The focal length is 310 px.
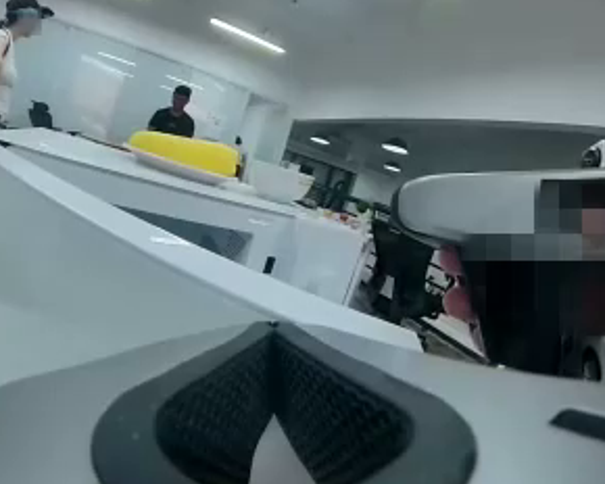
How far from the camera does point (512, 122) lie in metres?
2.66

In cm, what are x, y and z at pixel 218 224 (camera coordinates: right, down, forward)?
(-9.2, -1.8, 33.8)

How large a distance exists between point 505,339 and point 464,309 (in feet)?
0.08

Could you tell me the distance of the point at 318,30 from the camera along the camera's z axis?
15.697 ft

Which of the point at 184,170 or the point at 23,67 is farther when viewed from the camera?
the point at 23,67

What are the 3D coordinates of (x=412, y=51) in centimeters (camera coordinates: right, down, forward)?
(149.7, -242.4, 355.5)

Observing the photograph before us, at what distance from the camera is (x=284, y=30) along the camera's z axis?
4.79 metres

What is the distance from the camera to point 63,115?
3854 mm

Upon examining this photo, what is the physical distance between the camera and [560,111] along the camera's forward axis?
2269 mm

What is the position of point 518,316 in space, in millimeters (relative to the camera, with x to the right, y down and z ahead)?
(98, 37, 134)

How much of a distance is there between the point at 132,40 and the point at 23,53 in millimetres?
1798

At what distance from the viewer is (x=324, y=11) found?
4.16 meters

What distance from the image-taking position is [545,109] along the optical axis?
2.37 metres

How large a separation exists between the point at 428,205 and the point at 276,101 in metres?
5.93

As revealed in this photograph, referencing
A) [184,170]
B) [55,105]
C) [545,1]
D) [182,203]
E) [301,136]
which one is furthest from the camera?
[301,136]

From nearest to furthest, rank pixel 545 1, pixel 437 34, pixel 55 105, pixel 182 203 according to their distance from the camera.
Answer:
pixel 182 203 < pixel 545 1 < pixel 437 34 < pixel 55 105

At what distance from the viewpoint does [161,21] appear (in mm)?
4121

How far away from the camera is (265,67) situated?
17.132 ft

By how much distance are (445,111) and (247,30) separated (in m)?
3.06

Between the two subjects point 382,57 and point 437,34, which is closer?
point 437,34

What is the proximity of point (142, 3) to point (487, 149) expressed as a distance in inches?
276.32

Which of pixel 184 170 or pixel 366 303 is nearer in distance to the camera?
pixel 184 170

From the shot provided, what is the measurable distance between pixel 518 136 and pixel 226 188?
6.71 m
